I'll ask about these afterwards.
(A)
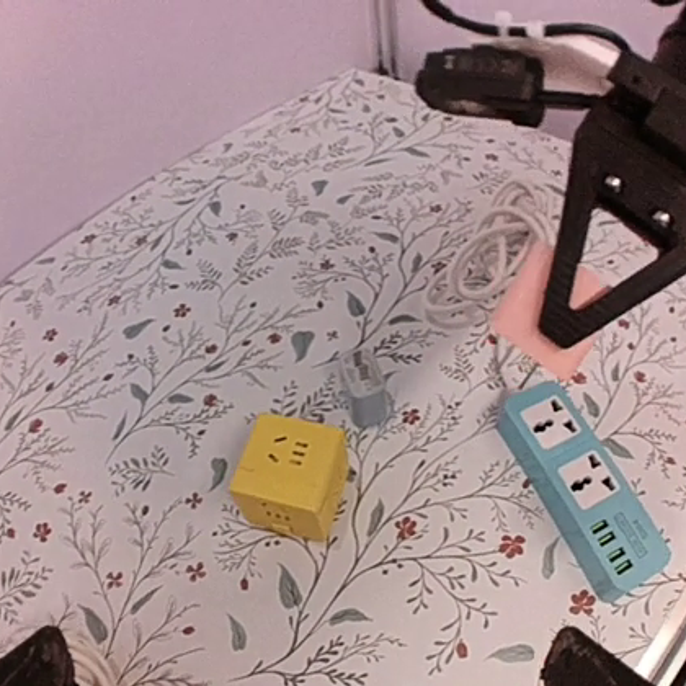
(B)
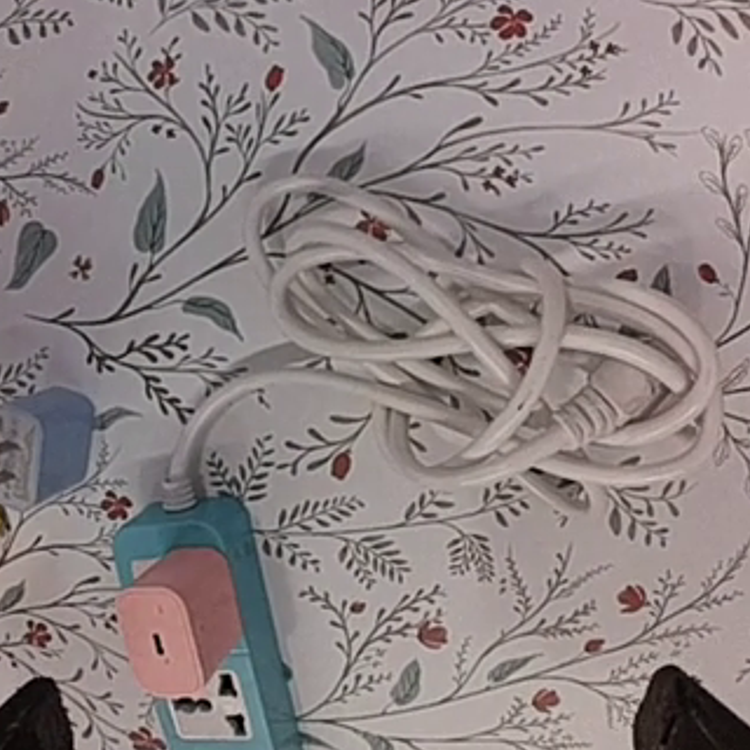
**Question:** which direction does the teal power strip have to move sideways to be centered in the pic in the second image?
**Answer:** right

